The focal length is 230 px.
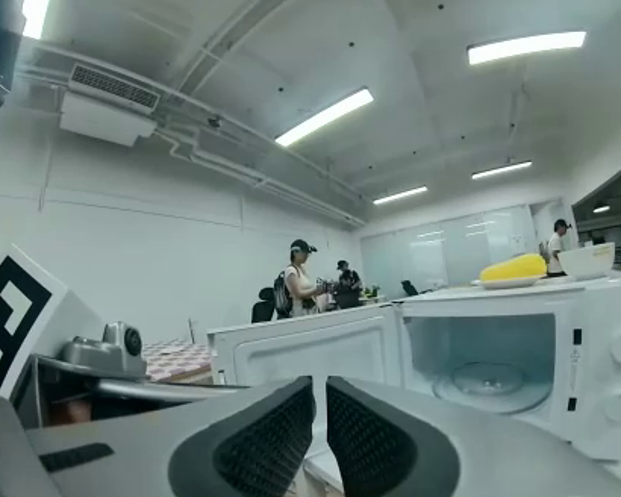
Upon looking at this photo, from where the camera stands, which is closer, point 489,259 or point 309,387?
point 309,387

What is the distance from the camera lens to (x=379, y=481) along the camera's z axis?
2.25 inches

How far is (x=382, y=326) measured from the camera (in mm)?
418

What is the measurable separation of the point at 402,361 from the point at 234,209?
358.0 cm

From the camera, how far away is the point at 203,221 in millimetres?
3141

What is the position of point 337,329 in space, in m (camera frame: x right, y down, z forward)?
(0.045, 0.138, 0.373)

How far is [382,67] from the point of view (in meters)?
2.476

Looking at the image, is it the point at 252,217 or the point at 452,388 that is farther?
the point at 252,217

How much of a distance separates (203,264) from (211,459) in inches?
128.75

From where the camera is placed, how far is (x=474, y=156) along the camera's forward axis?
4.344 m

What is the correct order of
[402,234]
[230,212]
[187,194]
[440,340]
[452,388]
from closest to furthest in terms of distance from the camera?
[452,388]
[440,340]
[187,194]
[230,212]
[402,234]

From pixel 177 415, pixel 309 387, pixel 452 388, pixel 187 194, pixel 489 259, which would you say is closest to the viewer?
pixel 177 415

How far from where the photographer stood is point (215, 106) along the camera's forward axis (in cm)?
282.3

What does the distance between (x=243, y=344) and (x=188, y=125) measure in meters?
3.064

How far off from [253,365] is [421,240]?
5.625 m

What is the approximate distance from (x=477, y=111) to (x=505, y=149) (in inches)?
64.60

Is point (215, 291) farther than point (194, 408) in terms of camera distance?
Yes

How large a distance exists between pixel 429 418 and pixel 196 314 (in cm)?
316.3

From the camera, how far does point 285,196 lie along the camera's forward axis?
14.340 feet

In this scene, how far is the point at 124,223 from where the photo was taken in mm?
2307

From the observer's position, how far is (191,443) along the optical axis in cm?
4.8

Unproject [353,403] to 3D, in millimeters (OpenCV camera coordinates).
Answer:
(17, 61, 78)

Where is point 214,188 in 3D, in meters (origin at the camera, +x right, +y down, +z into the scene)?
(-1.484, -0.941, 3.397)
